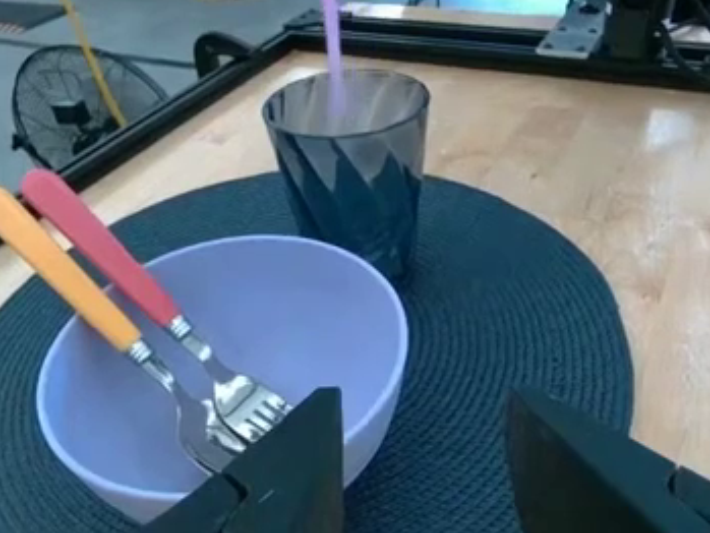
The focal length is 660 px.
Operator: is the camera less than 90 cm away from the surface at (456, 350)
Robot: Yep.
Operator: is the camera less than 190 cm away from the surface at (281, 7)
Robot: Nope.
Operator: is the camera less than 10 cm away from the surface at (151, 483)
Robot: Nope.
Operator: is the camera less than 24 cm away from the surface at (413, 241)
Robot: Nope.
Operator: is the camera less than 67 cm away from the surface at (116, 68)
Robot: Nope.
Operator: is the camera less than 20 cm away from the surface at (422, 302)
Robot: Nope.
